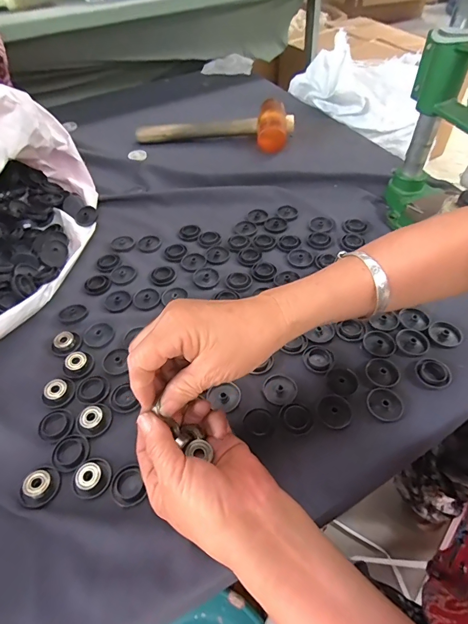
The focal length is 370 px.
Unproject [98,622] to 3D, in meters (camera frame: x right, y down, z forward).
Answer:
(-0.099, 0.226, 0.268)

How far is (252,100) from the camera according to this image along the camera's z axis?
885 mm

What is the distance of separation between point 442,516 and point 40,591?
669 mm

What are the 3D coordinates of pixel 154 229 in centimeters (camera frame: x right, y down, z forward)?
(-12.0, -12.4, 55.3)

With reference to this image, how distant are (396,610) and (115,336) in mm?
352

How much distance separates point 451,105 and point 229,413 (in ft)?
1.470

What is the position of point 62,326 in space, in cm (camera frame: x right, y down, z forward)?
(-20.5, 1.7, 44.0)

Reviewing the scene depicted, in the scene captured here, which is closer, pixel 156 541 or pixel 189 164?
pixel 156 541

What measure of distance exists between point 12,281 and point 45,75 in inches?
28.09

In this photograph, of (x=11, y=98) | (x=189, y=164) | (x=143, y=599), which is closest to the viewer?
(x=143, y=599)

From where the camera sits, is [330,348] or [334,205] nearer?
[330,348]

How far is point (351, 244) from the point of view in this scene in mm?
511

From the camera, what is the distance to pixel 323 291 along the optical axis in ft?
0.895

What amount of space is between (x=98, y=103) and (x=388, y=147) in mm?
771

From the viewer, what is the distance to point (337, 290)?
27.4cm

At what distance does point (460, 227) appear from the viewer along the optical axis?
303 millimetres

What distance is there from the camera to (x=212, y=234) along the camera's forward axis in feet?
1.747

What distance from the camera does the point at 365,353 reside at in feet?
1.310

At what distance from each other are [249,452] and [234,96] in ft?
2.848

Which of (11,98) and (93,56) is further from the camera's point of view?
(93,56)

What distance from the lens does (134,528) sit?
30.1cm

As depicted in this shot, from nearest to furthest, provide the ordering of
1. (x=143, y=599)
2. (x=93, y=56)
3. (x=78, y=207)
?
(x=143, y=599) < (x=78, y=207) < (x=93, y=56)

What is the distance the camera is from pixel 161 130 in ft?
2.292
